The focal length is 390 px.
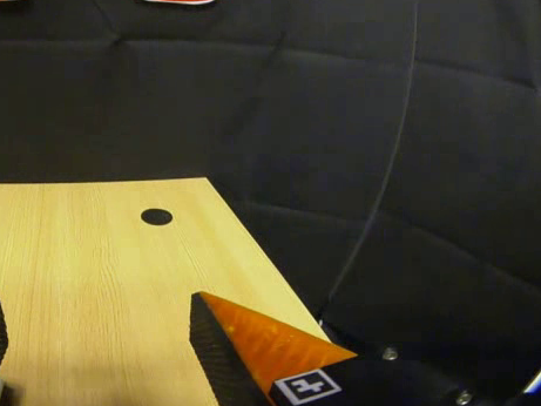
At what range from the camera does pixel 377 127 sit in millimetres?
899

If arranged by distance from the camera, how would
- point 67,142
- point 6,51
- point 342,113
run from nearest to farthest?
point 6,51
point 67,142
point 342,113

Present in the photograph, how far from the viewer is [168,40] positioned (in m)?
0.543

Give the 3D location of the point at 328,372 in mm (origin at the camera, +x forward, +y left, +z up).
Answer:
(101, -24, -55)

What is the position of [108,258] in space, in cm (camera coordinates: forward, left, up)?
(46.6, 20.9, -9.0)

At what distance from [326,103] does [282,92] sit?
0.121 meters

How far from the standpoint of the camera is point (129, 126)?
59.5cm

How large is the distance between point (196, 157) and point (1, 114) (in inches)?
14.78

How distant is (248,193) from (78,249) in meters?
0.438

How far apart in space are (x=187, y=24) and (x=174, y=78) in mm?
108

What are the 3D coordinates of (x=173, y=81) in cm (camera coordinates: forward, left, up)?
(59.2, 15.8, 23.3)

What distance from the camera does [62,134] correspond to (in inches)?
21.00

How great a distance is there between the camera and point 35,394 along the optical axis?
0.265 meters

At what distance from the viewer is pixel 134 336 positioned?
37.6 centimetres

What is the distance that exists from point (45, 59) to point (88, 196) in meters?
0.275

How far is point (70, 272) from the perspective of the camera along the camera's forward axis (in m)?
0.418

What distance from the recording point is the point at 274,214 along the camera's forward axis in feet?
2.893

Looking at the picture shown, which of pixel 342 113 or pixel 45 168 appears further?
pixel 342 113

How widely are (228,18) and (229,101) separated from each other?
0.573 feet

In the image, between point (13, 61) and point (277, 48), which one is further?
point (277, 48)

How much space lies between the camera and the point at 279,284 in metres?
0.524

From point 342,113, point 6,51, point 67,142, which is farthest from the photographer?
point 342,113
